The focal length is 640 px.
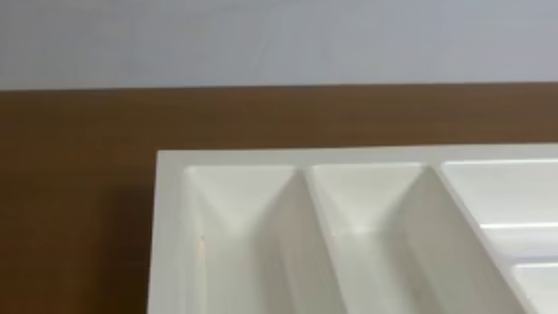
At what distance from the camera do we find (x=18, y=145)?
0.501m

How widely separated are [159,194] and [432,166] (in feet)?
0.560

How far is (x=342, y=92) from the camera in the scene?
0.623 m

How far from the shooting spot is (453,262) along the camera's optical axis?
0.352 metres

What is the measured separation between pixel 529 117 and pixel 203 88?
30.0 centimetres

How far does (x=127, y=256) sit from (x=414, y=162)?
189 millimetres

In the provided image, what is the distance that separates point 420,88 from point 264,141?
7.64 inches

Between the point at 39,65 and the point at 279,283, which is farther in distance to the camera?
the point at 39,65

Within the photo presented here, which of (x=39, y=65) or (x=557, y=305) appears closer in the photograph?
(x=557, y=305)

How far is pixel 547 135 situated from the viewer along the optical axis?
0.563 meters

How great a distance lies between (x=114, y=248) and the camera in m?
0.392

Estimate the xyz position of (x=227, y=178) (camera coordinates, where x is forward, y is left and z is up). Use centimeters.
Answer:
(39.1, 3.3, -1.4)

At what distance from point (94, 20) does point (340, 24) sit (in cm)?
23.0

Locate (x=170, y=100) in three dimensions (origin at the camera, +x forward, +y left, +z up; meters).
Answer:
(0.592, 0.103, 0.053)

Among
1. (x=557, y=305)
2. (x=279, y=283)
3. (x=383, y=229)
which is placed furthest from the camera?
(x=383, y=229)

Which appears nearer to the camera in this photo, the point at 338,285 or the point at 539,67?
the point at 338,285

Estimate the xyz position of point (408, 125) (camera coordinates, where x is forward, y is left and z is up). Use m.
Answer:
(0.570, -0.111, 0.027)

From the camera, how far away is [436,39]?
0.636 m

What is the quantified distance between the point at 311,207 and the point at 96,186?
177 mm

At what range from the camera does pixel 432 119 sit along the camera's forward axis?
580 mm

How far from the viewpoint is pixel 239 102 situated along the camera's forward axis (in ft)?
1.949

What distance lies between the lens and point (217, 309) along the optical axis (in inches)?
13.71

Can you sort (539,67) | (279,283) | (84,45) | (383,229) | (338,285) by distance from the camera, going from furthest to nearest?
1. (539,67)
2. (84,45)
3. (383,229)
4. (279,283)
5. (338,285)
